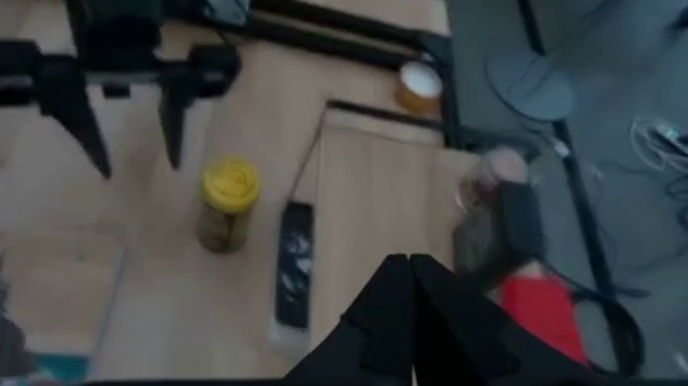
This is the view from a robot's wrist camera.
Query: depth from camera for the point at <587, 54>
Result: Its depth is about 2243 millimetres.
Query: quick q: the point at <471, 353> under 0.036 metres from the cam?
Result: No
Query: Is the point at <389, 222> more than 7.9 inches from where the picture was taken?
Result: Yes
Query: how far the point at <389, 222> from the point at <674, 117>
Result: 2347 millimetres
